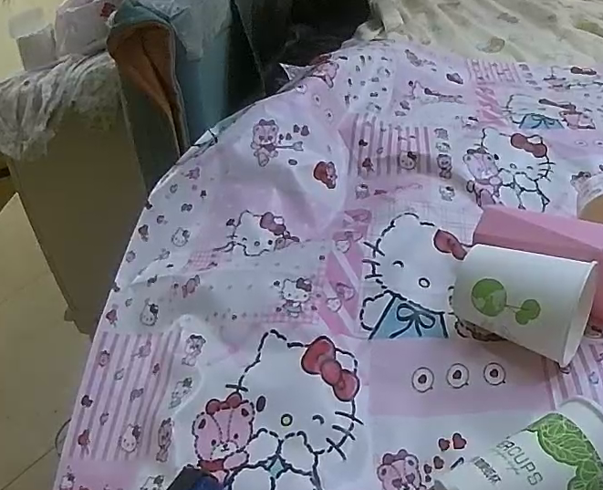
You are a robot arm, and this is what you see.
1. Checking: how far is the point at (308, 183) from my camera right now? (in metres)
Close to 0.511 m.
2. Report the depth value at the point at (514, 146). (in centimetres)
Somewhere near 56.1 cm.
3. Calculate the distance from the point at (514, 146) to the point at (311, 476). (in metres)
About 0.422 m apart.
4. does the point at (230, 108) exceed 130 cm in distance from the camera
no
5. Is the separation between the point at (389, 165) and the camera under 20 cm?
no
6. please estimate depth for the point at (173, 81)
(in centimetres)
It's roughly 49.9 cm from the lens.
